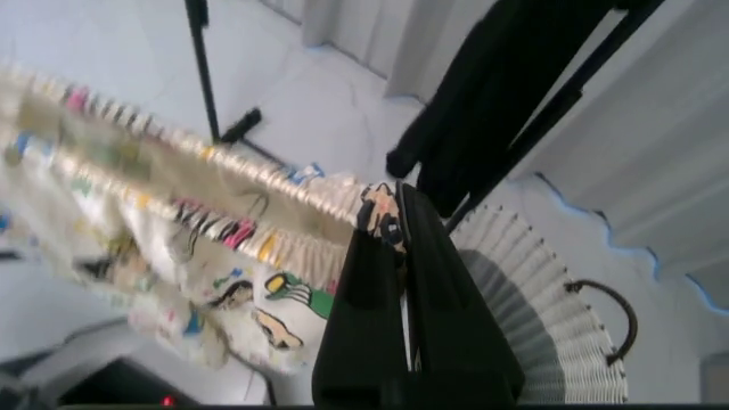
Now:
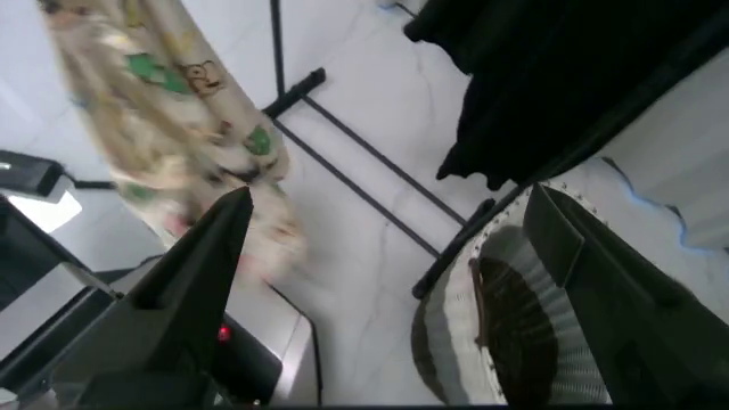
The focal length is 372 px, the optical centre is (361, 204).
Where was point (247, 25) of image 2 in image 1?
[175, 70]
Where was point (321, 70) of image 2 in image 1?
[256, 111]
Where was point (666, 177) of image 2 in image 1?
[589, 185]
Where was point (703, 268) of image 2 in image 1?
[631, 265]
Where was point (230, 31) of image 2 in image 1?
[157, 76]
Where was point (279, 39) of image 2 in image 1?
[208, 84]
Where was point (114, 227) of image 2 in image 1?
[32, 299]
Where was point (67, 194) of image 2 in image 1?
out of view
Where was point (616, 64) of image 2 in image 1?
[529, 97]
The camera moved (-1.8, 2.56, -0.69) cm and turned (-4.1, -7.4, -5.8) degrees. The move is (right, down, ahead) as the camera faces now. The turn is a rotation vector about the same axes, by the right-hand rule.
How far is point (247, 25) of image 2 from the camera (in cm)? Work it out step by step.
Same point in image 1: (175, 70)
Lens distortion: small
Without the rotation = (175, 70) rotated by (4.1, 7.4, 5.8) degrees = (242, 31)
Parallax in y = 31 − 25 = 6 px, too small to triangulate
Depth ≈ 133.1 cm
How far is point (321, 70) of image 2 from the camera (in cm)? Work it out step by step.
Same point in image 1: (256, 111)
Lens distortion: small
Without the rotation = (256, 111) rotated by (4.1, 7.4, 5.8) degrees = (316, 77)
Parallax in y = 77 − 70 = 7 px, too small to triangulate
Depth ≈ 125.2 cm
